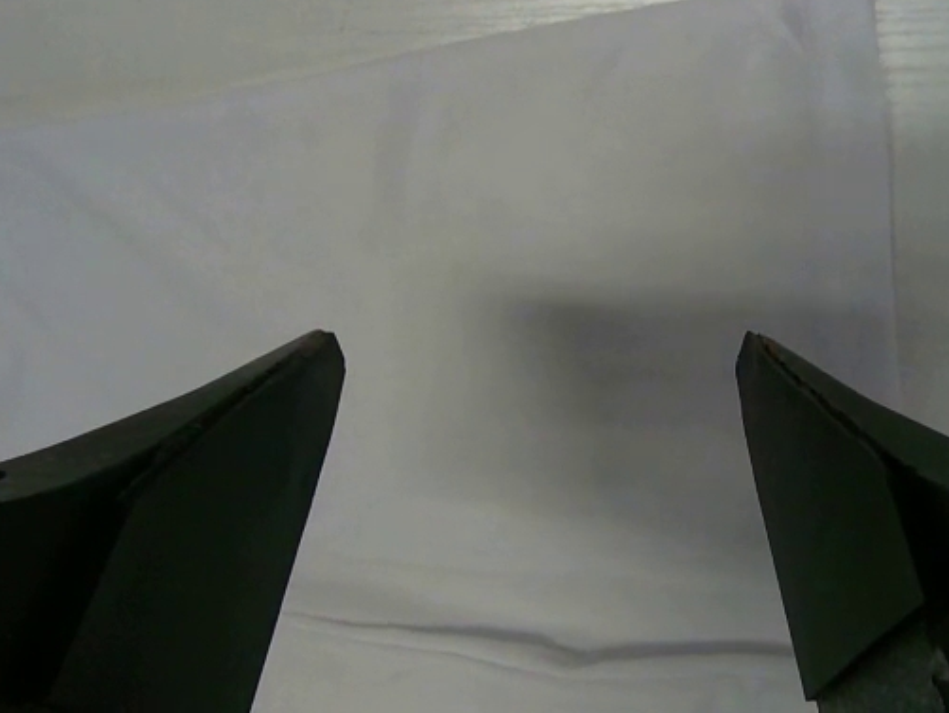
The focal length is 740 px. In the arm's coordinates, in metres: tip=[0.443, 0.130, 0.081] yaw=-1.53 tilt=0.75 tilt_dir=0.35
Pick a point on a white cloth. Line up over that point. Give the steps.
White cloth: at (541, 226)
Spot straight below the gripper: (613, 286)
Offset right in the picture ≈ -0.021 m
Offset up in the picture ≈ 0.017 m
Picture right, in the arm's axes = (cos(yaw), sin(yaw)) = (cos(-1.53), sin(-1.53)) = (0.041, -0.999)
Picture up, in the arm's axes = (-sin(yaw), cos(yaw)) = (0.999, 0.041)
Move = offset right * picture right + offset up * picture up = -0.021 * (0.041, -0.999) + 0.017 * (0.999, 0.041) = (0.016, 0.022) m
Target = tip + move = (0.443, 0.130) + (0.016, 0.022) = (0.459, 0.152) m
Length of the move = sqrt(0.016^2 + 0.022^2) = 0.027 m
Already lined up (within 0.02 m)? 0.027 >= 0.02, so no
